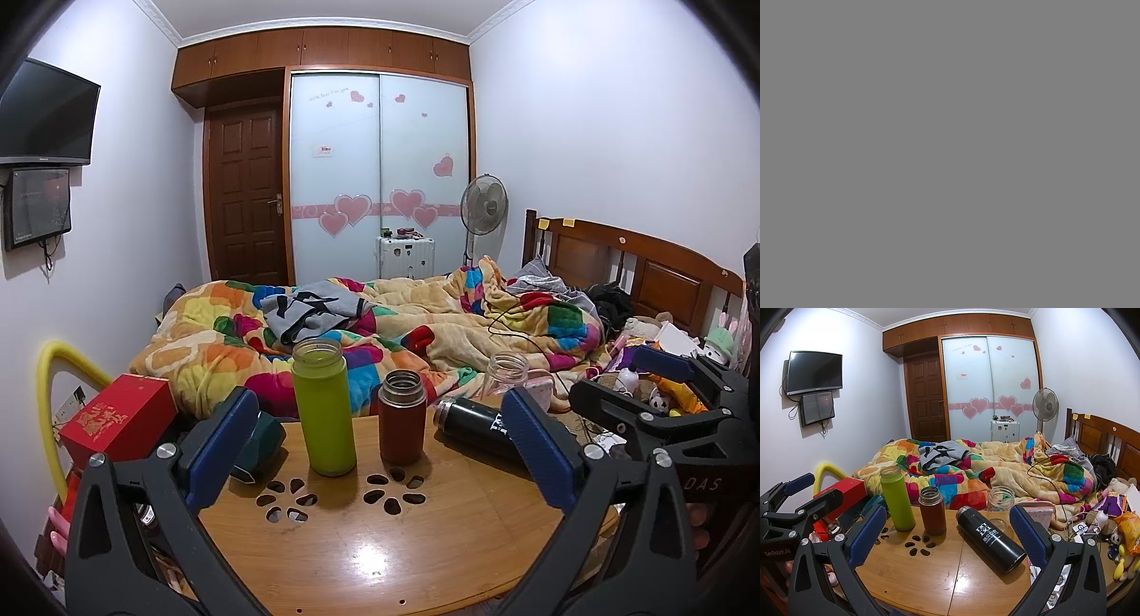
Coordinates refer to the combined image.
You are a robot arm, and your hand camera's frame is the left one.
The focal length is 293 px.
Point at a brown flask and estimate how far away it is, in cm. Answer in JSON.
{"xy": [401, 417], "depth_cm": 32.8}
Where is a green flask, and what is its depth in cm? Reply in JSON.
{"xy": [324, 407], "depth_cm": 30.2}
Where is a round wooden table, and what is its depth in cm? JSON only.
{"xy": [360, 544], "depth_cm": 23.8}
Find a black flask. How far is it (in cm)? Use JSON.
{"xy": [480, 424], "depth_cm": 35.9}
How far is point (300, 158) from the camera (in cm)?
197.4
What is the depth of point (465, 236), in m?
2.31
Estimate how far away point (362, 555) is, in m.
0.22
